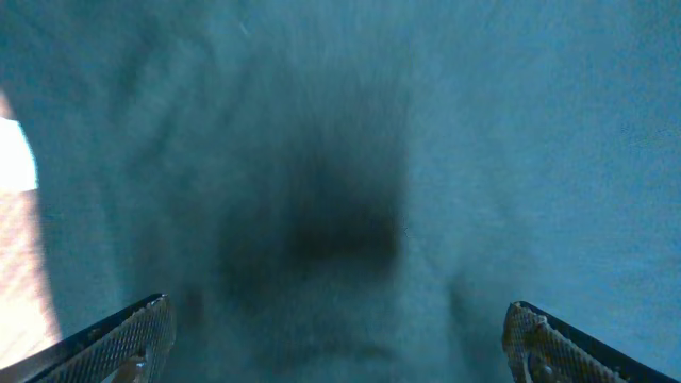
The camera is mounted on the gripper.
By my estimate, point <153, 142> is 12 centimeters from the camera.
The camera is separated from point <365, 55> by 12 centimeters.
The camera's distance to point <309, 295> comes out to 13 centimeters.
The depth at point <438, 349> is 13 centimeters.
Point <153, 142> and point <221, 42> sit about 4 centimeters from each other.
